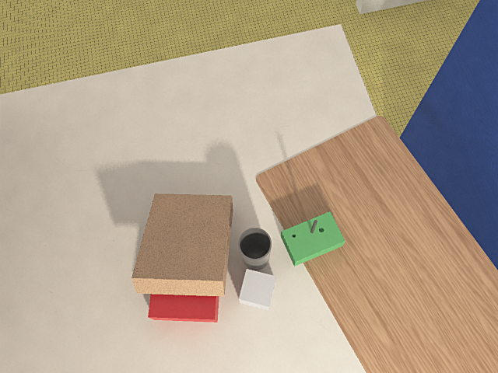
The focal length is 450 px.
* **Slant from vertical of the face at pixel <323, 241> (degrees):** 90
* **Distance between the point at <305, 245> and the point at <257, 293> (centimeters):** 11.0
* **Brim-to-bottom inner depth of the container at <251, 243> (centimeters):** 8.3
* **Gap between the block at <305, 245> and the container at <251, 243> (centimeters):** 2.8
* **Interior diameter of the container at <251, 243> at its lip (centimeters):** 4.6
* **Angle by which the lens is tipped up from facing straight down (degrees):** 22
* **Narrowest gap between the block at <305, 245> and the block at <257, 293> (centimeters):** 4.0
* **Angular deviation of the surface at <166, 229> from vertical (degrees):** 67
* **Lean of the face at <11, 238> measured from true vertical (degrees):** 90
